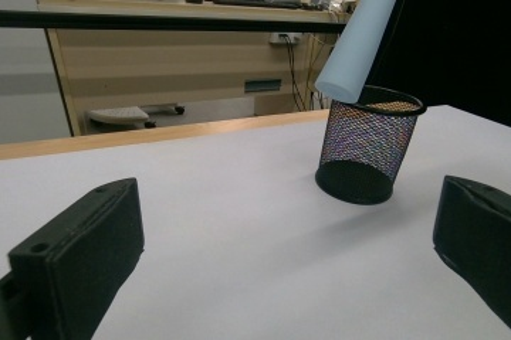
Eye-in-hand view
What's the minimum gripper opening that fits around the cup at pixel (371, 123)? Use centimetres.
7.5 centimetres
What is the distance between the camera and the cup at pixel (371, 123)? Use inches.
10.4 inches
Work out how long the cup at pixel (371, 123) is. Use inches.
4.8 inches
